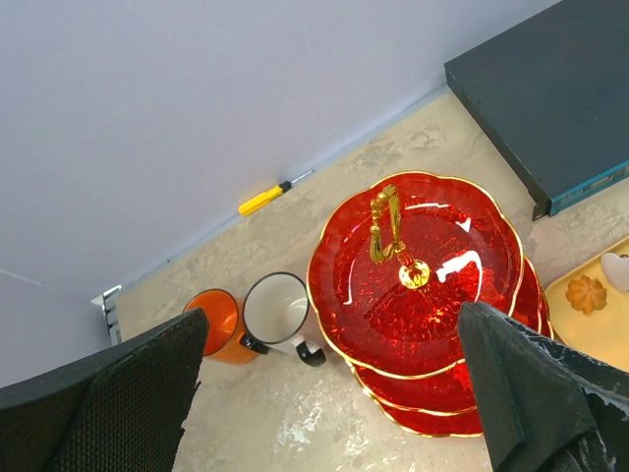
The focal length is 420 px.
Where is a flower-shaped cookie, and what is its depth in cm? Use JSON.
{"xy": [586, 293], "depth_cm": 48.7}
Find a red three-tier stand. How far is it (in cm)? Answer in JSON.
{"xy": [372, 296], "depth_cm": 32.5}
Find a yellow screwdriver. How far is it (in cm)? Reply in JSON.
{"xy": [264, 200], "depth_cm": 70.1}
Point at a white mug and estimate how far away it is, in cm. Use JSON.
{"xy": [276, 310], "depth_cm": 53.7}
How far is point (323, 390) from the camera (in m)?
0.539
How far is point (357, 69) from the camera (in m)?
0.621
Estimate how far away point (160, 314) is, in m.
0.669
